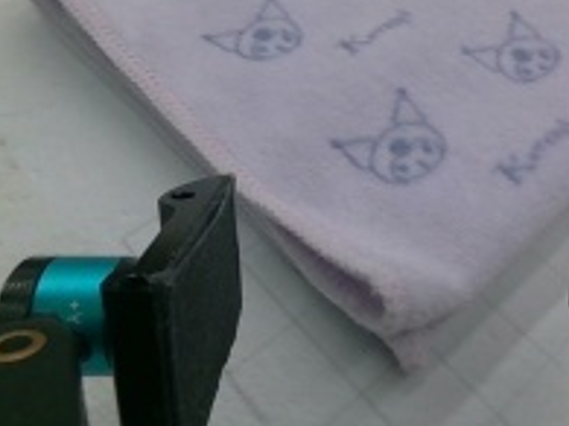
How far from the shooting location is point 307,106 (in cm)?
17.7

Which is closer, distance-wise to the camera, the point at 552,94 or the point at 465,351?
the point at 465,351

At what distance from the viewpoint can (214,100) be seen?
180 mm

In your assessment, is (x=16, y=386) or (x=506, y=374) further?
(x=506, y=374)

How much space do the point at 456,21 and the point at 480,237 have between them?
8.2 centimetres

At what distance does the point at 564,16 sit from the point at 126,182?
14.5 cm

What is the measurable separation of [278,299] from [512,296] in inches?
2.31

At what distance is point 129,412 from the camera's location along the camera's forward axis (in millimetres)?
75

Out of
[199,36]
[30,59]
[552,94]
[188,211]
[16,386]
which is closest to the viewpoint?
[16,386]

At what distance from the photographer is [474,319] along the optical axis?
0.152 metres

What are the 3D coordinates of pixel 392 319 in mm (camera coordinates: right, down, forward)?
(23, 22, 132)

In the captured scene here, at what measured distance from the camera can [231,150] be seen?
169 mm

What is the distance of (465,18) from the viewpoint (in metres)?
0.196

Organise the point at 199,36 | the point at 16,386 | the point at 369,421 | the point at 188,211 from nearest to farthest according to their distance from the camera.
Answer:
the point at 16,386, the point at 188,211, the point at 369,421, the point at 199,36

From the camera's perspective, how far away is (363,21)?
198 mm

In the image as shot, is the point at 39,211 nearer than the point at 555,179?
No

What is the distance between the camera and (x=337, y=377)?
146 millimetres

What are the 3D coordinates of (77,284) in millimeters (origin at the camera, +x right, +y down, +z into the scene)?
(-26, 9, 82)

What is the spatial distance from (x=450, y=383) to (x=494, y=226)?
3.9 centimetres

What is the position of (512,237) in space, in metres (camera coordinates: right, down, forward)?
(0.055, 0.006, 0.149)

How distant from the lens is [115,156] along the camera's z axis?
0.619 feet

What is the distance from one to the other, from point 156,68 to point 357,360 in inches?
3.98

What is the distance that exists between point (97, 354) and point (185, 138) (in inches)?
3.96
